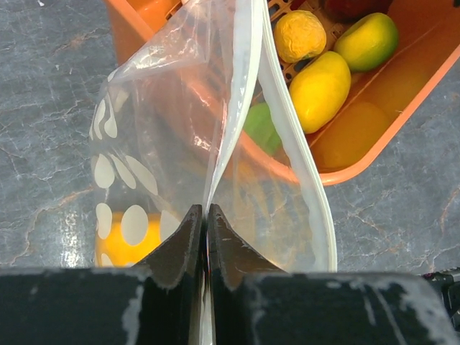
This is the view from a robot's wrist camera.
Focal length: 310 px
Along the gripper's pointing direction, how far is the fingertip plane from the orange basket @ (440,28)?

0.254 m

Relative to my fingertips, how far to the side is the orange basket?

right by 0.257 m

